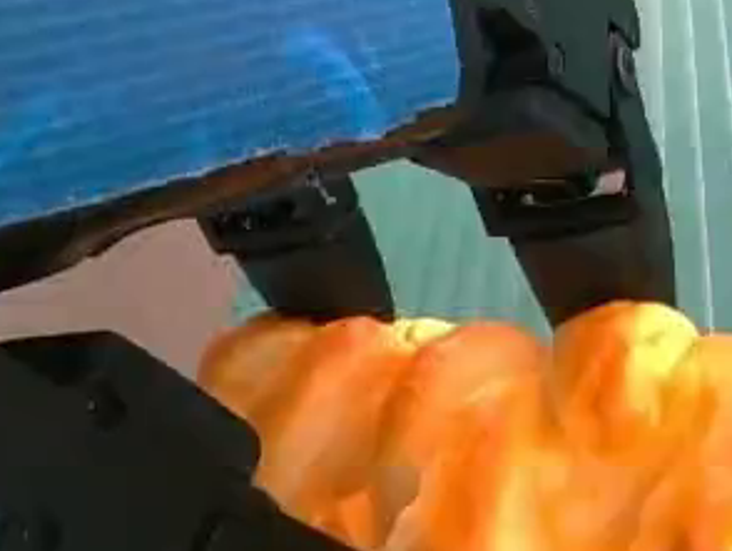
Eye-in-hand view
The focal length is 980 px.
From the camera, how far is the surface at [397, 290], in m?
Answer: The surface at [397, 290] sits about 0.267 m away.
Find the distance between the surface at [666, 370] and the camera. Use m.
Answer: It's roughly 0.134 m from the lens.
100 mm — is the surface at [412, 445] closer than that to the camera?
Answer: Nope
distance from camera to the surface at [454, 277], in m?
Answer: About 0.259 m.
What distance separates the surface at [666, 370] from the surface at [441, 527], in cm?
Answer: Just about 3.8 cm.
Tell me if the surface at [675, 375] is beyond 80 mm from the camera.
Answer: Yep
